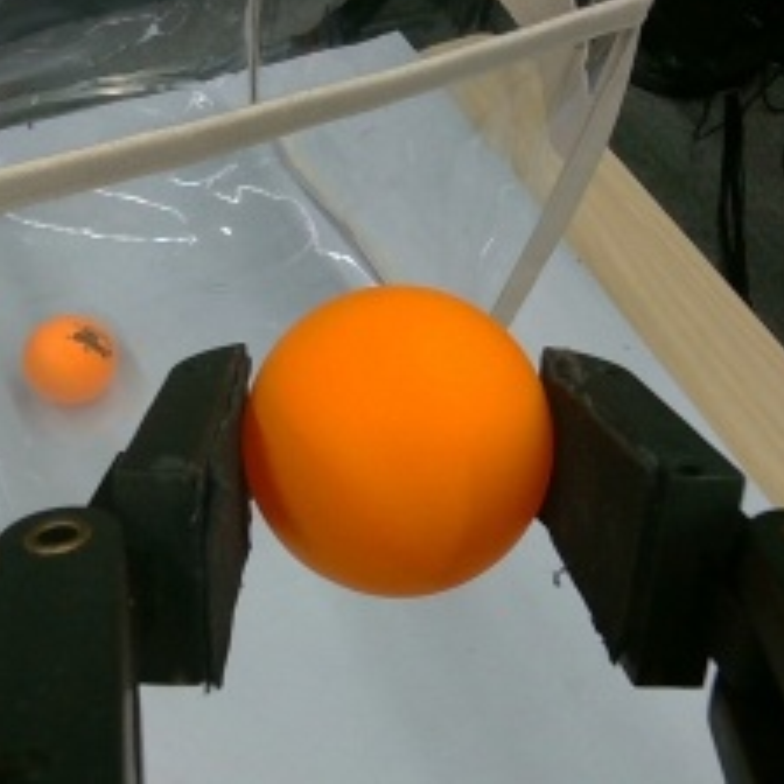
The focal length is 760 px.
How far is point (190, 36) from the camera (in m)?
0.432
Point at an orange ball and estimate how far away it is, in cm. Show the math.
Position in the image: (397, 407)
Opposite edges: (397, 288), (397, 593)
Size in the image = 593 - 288 = 305 px
Real size: about 3.5 cm
Depth = focal length * real size / size in the image = 760 * 3.5 / 305 = 8.7 cm
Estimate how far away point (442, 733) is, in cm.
30.1
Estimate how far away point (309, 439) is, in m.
0.083
